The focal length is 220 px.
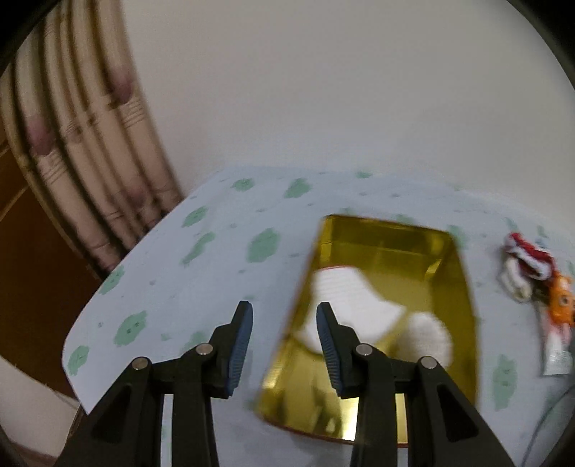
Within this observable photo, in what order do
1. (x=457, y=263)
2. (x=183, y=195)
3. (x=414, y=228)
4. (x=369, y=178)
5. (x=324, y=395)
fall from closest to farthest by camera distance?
(x=324, y=395) < (x=457, y=263) < (x=414, y=228) < (x=369, y=178) < (x=183, y=195)

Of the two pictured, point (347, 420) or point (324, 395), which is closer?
point (347, 420)

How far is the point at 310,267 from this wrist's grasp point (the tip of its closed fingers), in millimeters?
86

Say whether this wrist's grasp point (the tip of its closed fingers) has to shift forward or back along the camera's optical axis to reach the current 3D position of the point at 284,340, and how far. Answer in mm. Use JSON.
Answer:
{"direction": "forward", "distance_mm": 27}

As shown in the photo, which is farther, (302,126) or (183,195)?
(183,195)

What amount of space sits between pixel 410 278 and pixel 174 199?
2.404 ft

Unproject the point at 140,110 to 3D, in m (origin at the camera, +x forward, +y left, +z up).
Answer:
(0.462, 0.432, 0.408)

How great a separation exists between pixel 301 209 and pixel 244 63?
338 mm

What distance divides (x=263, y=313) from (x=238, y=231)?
0.153 m

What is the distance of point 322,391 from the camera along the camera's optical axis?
0.164 meters

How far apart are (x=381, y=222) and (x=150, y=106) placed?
69.9cm

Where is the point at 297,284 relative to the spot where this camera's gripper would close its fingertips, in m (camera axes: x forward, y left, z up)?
(0.127, -0.015, -0.010)

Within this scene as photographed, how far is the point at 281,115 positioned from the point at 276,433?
507 millimetres

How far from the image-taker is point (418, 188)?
36.2cm

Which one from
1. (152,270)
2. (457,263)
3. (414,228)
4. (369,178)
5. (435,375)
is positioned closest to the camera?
(435,375)

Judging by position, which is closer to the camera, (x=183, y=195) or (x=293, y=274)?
(x=293, y=274)

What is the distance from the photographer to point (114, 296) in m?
0.262

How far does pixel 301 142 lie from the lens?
43.1cm

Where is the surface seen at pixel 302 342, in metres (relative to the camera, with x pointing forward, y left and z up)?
(0.193, -0.017, -0.091)

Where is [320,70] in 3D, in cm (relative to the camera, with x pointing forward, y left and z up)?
(30.5, -6.6, 32.2)

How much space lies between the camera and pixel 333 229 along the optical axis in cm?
27.1

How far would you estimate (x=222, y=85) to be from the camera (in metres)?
0.385

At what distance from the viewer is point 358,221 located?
254mm

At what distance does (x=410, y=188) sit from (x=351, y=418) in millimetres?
389

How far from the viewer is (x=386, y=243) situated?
0.261 meters

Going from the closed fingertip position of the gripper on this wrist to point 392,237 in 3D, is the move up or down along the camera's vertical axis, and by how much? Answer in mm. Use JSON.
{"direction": "up", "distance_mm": 46}

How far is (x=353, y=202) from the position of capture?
13.98 inches
